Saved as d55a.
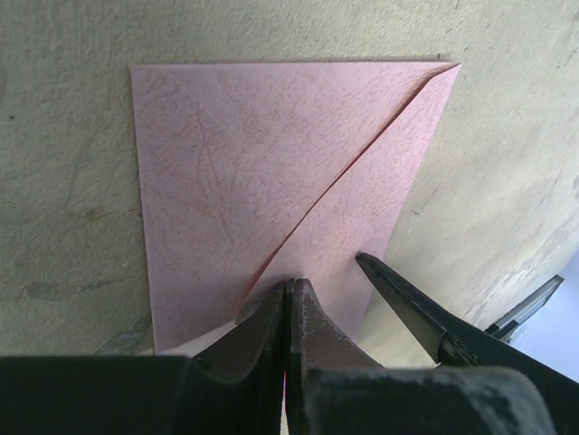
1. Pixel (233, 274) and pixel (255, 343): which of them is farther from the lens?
Pixel (233, 274)
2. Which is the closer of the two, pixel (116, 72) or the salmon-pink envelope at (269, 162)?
Pixel (116, 72)
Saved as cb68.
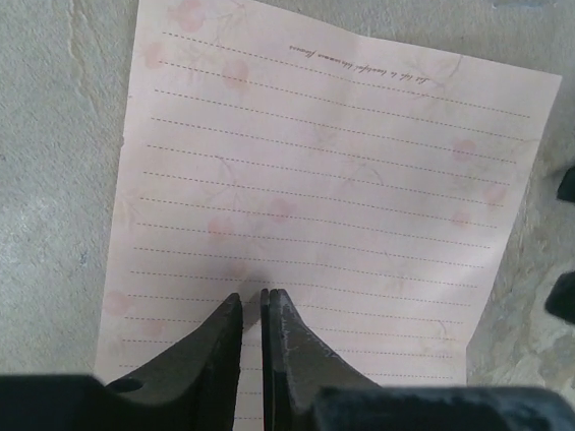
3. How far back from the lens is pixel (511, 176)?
17.8cm
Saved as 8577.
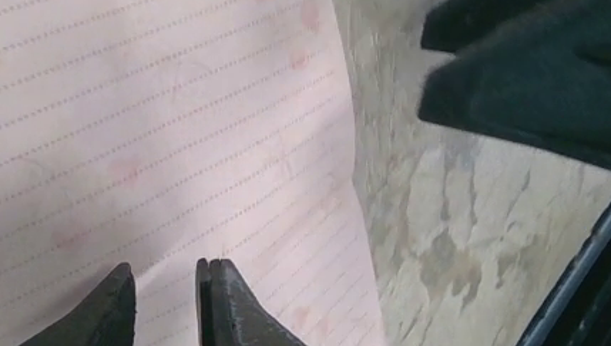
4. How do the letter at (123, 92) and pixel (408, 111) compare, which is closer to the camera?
The letter at (123, 92)
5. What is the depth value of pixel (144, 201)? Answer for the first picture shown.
9.5cm
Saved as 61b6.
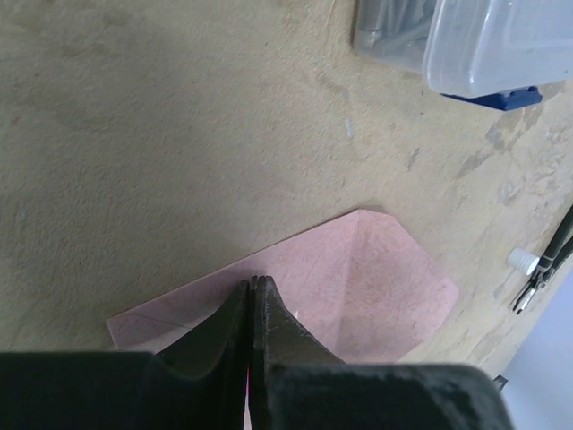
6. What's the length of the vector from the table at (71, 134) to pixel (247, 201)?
5.9cm
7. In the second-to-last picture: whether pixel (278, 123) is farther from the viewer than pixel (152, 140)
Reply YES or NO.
YES
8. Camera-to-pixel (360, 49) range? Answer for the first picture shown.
10.7cm
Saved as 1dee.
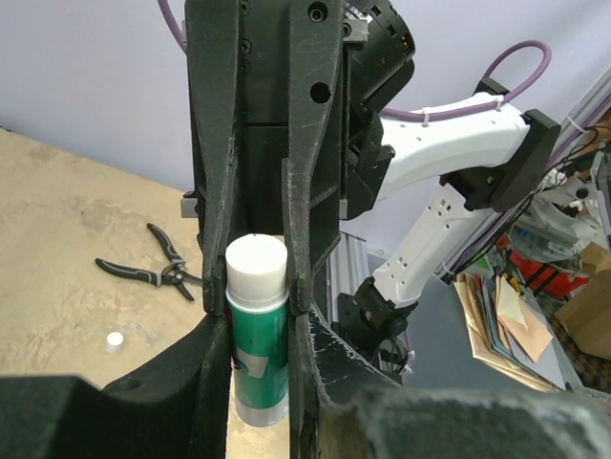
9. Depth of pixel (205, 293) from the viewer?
12.2cm
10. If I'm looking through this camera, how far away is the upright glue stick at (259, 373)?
12.0cm
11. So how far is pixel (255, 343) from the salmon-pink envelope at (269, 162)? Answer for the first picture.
5.0cm
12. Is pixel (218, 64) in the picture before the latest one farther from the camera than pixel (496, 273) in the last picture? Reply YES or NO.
NO
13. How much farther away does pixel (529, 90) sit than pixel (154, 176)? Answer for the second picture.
3.8cm
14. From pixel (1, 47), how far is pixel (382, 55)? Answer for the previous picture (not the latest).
10.1cm
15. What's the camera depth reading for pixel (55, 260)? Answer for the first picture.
8.9cm
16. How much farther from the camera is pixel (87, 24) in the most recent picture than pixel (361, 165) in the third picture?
45.6cm
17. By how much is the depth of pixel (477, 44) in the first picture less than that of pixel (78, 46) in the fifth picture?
56.8cm
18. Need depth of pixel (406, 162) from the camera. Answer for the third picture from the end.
24.7cm
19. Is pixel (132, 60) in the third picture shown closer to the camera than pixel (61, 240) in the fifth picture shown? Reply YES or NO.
YES
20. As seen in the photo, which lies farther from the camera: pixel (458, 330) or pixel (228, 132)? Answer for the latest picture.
Pixel (458, 330)
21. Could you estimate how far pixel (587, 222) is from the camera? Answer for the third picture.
36.3cm
